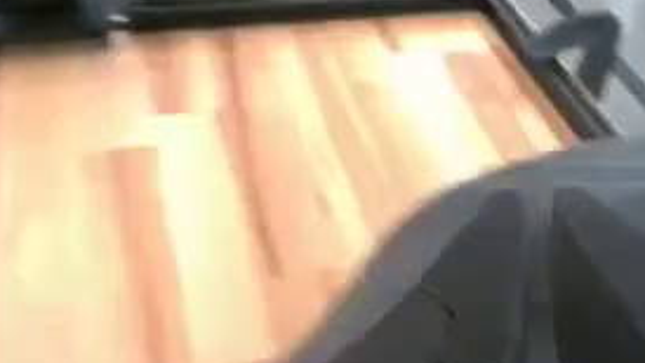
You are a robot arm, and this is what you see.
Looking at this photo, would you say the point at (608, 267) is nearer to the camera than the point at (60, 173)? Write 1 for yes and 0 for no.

1

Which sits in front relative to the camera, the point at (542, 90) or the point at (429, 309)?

point at (429, 309)

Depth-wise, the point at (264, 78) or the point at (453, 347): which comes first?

point at (453, 347)

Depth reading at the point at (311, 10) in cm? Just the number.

64.5

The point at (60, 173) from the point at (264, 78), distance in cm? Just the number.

15.7

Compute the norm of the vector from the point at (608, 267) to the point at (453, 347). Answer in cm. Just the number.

2.4

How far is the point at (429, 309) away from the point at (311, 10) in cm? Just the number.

59.7

